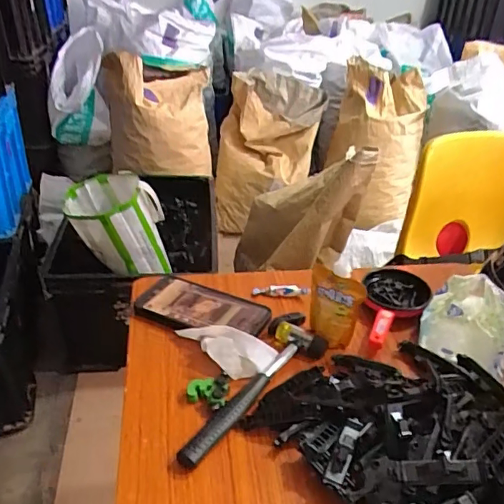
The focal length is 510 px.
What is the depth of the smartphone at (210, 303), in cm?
62.8
